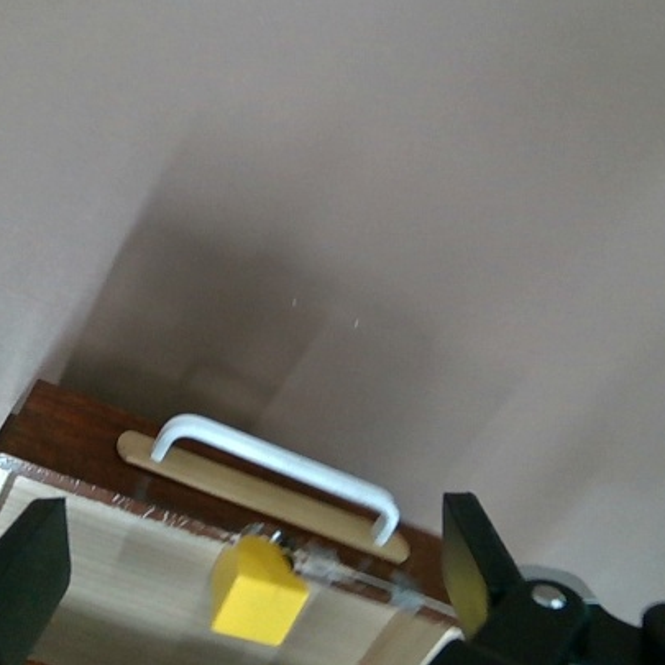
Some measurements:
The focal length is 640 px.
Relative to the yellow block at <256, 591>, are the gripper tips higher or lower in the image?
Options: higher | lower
higher
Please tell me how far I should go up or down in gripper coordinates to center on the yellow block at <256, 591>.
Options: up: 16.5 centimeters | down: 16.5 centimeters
down: 16.5 centimeters
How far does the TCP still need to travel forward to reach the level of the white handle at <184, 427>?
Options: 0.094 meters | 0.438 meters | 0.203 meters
0.203 meters
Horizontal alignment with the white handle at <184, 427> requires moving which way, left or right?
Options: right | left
left
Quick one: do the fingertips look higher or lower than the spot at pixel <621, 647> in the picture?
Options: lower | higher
higher
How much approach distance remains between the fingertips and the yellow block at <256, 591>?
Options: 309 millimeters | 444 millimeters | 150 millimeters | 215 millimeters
215 millimeters
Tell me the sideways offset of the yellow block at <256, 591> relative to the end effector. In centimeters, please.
Left: 1.4 centimeters.
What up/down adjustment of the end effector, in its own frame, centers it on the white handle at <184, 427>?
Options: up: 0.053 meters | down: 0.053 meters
down: 0.053 meters
